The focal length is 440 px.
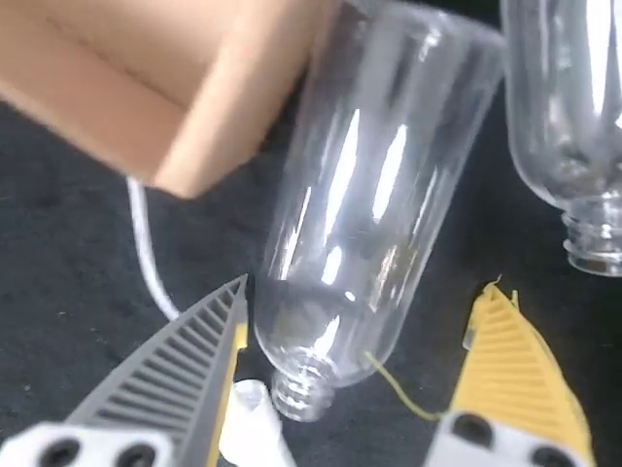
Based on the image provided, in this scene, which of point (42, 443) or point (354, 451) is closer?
point (42, 443)

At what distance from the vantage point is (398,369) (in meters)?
0.158

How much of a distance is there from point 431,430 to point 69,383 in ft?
0.498

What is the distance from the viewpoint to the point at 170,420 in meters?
0.082

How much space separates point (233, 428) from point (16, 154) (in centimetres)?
13.4

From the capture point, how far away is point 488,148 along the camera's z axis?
0.134 metres

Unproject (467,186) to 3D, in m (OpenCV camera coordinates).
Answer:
(0.053, -0.013, 0.138)

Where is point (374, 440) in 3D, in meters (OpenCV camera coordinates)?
(0.028, 0.080, 0.167)

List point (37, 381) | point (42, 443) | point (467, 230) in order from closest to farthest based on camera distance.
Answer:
1. point (42, 443)
2. point (467, 230)
3. point (37, 381)

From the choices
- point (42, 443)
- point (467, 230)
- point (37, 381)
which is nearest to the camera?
point (42, 443)

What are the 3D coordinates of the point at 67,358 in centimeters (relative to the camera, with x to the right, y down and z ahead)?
(-10.0, 5.6, 19.0)

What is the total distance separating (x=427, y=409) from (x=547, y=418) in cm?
8.3

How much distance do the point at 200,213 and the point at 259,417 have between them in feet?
0.255

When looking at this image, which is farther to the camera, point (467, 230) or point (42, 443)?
point (467, 230)

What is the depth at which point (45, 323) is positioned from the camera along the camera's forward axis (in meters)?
0.188

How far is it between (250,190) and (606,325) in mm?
123

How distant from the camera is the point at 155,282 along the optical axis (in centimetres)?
17.1

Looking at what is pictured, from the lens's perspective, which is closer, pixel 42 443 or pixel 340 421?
pixel 42 443

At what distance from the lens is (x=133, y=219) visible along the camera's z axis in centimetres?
16.7

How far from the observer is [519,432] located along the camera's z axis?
0.246ft

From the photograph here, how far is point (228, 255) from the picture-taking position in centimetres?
16.1

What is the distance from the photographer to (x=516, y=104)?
0.389ft
